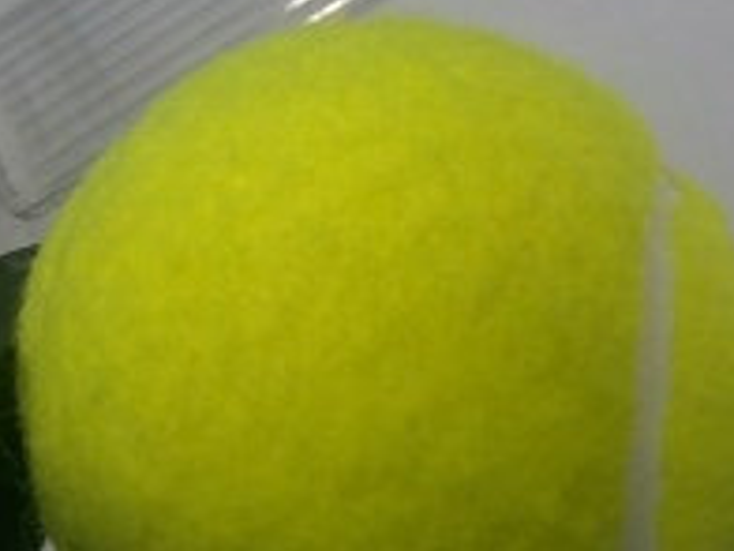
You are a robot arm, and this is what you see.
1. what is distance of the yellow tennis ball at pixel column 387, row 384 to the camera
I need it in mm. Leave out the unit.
57
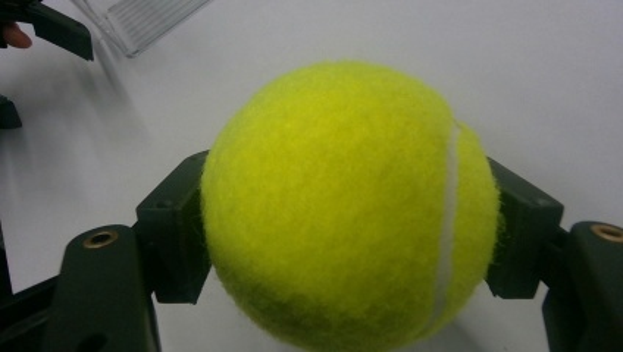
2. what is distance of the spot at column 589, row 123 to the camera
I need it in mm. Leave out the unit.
146
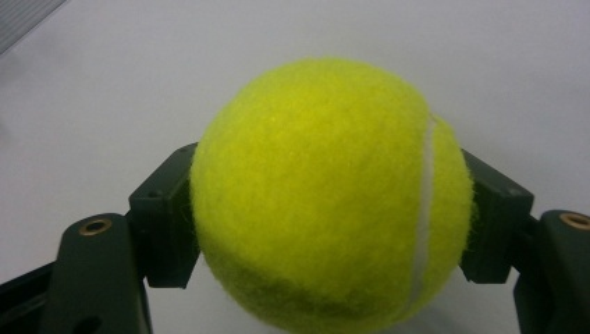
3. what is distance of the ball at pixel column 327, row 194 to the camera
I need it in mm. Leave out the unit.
59
